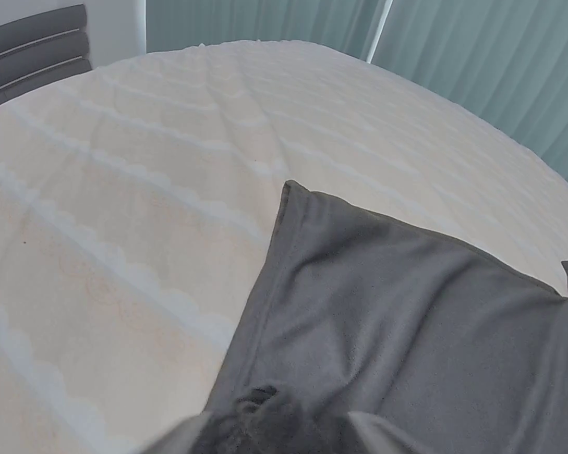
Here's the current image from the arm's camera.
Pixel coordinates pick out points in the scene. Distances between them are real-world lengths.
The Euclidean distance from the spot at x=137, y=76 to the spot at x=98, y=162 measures 28.1 centimeters.
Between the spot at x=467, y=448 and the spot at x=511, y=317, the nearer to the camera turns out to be the spot at x=467, y=448.
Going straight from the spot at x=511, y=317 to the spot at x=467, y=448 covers 13.3 centimeters.
